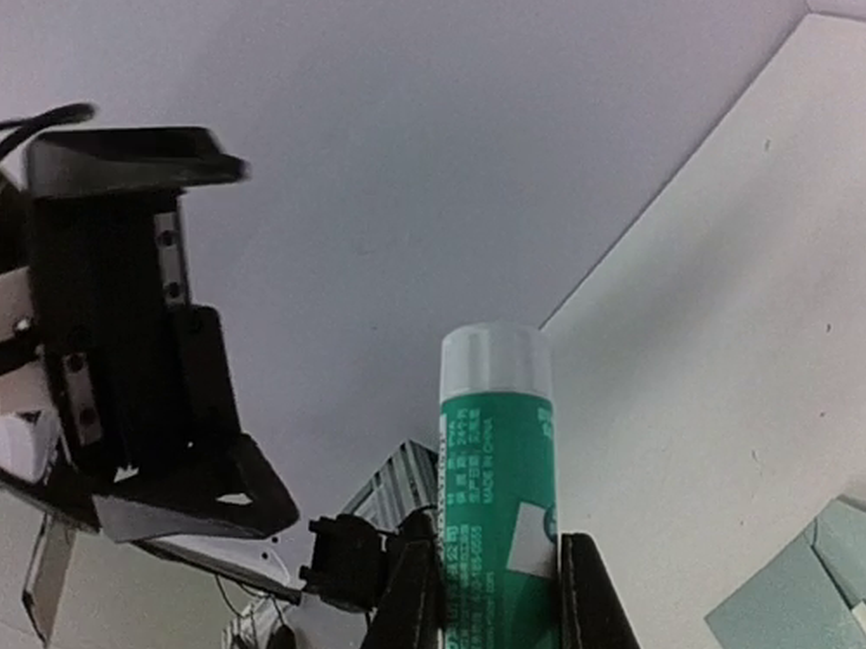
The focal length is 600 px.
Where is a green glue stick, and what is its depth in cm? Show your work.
Location: (496, 456)
Edges: (438, 502), (556, 500)
Size in the image = √((556 - 438)² + (502 - 500)²) = 118 px
Physical size ≈ 1.9 cm
Distance = focal length · physical size / size in the image = 600 · 1.9 / 118 = 9.7 cm
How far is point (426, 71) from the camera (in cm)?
54.9
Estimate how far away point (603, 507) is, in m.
0.495
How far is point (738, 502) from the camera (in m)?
0.403
